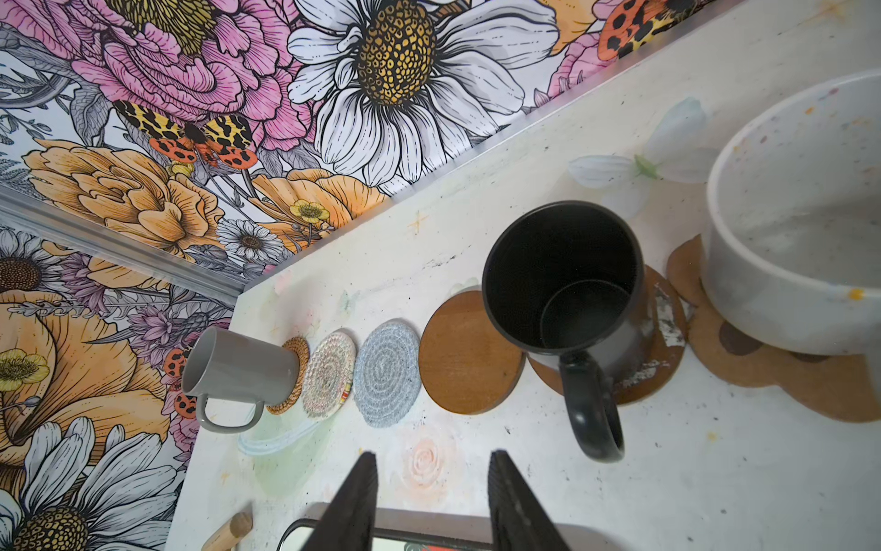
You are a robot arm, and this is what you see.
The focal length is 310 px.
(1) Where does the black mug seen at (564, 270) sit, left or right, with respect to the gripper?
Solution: right
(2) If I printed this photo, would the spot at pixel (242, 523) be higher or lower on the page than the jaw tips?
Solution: Lower
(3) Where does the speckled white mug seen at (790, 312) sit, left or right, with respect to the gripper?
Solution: right
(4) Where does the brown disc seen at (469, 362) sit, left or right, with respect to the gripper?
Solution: right
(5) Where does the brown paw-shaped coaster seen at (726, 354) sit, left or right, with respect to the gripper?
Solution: right
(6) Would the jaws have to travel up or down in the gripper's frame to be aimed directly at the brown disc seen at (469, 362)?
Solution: down
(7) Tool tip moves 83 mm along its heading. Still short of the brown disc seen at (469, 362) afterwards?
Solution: Yes
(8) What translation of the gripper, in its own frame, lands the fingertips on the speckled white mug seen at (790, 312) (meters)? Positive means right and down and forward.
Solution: [0.148, -0.024, 0.045]
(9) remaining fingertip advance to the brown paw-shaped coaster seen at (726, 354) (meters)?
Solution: 0.087
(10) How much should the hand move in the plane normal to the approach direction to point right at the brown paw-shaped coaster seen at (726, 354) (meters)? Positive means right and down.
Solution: [0.180, 0.027]
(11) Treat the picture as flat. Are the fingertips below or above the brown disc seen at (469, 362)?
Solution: Below
